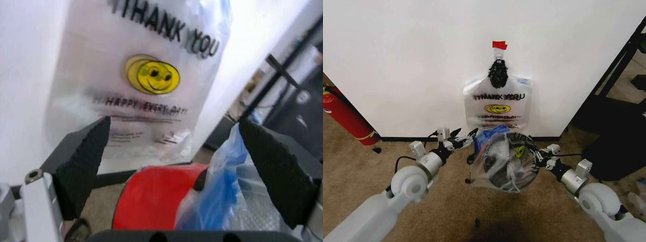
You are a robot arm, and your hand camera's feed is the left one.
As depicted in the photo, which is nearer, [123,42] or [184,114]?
[123,42]

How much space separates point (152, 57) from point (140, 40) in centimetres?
3.8

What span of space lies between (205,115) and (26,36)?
1.846ft

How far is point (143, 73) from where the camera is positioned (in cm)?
33.6

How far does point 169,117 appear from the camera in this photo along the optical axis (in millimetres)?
431

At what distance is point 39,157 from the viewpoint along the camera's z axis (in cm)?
36.4

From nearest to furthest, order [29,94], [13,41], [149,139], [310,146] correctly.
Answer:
[13,41], [29,94], [149,139], [310,146]

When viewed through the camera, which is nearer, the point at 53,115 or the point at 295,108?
the point at 53,115

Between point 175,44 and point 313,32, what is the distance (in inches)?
52.54

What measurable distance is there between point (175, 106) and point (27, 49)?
0.303 m

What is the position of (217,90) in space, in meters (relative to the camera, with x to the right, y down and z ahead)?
(0.202, -0.084, 0.581)

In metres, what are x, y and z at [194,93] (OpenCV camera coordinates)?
(0.088, -0.054, 0.427)

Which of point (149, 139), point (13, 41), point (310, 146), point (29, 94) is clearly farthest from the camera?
point (310, 146)

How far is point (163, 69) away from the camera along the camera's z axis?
35.0 centimetres

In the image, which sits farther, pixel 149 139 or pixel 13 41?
pixel 149 139

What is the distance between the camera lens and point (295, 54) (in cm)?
118.0

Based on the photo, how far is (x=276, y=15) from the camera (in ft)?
1.669

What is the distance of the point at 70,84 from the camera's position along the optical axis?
0.272 metres

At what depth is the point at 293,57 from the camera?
1.189 meters

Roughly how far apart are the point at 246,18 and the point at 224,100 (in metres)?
0.262

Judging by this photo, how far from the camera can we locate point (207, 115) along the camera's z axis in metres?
0.656

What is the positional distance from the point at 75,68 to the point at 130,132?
0.160m

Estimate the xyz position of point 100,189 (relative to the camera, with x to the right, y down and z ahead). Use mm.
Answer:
(-203, 174, 551)
